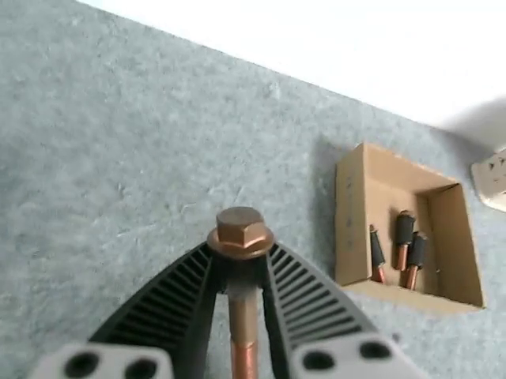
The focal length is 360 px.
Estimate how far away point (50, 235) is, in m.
0.27
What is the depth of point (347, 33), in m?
0.41
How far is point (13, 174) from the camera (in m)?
0.28
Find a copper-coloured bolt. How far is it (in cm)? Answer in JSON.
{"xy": [241, 234], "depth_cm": 11.4}
